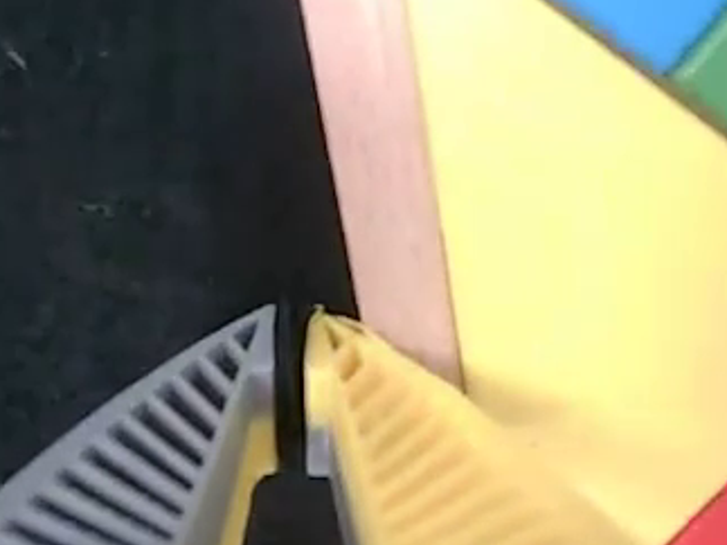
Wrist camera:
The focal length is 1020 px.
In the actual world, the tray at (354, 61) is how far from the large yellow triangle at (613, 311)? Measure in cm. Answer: 4.0 cm
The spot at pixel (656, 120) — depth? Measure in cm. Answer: 10.7 cm
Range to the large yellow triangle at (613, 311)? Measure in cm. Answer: 11.4 cm
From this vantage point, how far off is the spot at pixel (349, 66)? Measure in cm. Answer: 10.5 cm
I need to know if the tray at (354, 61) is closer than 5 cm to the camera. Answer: no
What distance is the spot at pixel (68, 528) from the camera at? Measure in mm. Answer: 91 mm
